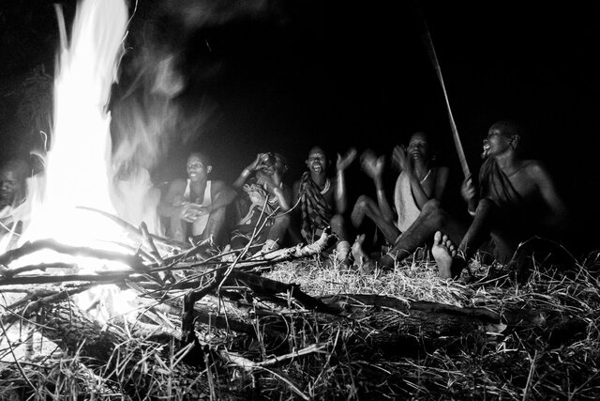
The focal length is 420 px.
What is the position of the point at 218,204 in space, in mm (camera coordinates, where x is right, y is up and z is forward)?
(-1188, -55, 6109)

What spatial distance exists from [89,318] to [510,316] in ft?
6.64

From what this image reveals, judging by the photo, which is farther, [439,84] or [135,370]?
[439,84]

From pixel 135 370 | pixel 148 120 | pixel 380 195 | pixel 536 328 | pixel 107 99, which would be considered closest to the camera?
pixel 135 370

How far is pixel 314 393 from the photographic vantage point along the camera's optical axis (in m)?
1.49

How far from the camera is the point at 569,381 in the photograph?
5.09 feet

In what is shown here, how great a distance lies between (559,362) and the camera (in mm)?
1738

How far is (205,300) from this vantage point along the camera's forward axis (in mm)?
2195

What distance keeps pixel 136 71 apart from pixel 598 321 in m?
7.88

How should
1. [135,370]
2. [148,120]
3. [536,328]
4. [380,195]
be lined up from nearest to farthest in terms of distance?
1. [135,370]
2. [536,328]
3. [380,195]
4. [148,120]

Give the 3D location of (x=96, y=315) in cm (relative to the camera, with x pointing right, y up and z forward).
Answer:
(-106, -59, 216)

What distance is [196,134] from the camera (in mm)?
9336

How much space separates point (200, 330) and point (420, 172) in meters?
4.17

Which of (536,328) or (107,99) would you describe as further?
(107,99)

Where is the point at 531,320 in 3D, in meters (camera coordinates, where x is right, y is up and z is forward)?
(1.15, -0.60, 2.07)

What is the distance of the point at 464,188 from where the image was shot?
15.2 feet

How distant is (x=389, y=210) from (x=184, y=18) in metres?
5.48

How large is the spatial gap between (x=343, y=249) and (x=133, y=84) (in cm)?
566

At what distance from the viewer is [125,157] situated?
679 cm

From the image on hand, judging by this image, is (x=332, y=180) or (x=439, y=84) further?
(x=439, y=84)

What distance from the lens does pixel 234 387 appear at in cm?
153

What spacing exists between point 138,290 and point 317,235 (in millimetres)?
3868

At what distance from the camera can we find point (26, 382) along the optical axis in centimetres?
155
